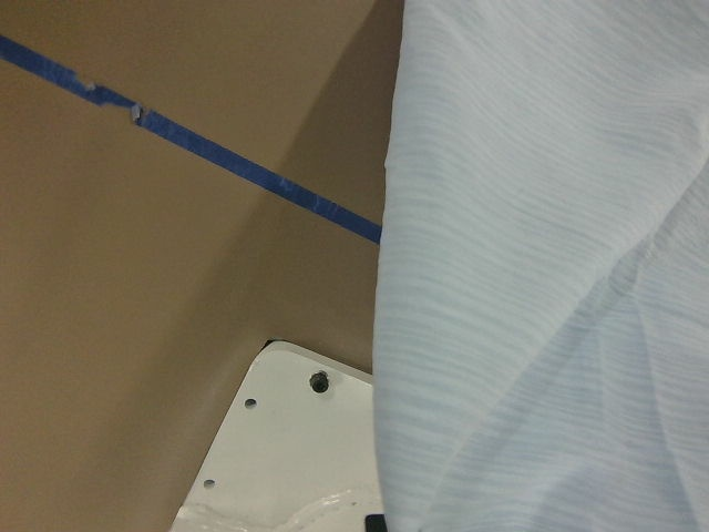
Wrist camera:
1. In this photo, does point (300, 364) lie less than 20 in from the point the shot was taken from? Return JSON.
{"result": true}
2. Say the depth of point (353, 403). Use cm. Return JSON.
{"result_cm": 31}
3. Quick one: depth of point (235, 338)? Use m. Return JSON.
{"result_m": 0.29}
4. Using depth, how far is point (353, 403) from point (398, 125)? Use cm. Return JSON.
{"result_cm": 16}
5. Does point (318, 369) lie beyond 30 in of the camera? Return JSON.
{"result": false}
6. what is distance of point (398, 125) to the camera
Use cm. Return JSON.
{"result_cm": 26}
